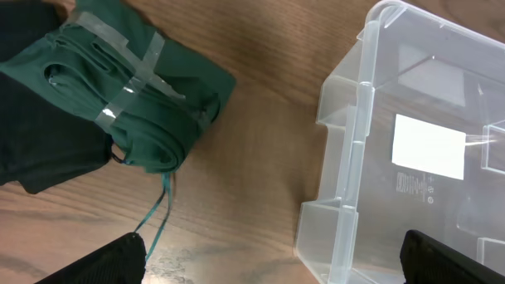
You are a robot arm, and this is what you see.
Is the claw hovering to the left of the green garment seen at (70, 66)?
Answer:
Nope
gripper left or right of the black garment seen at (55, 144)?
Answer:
right
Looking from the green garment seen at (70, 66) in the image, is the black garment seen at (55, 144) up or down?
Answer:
down
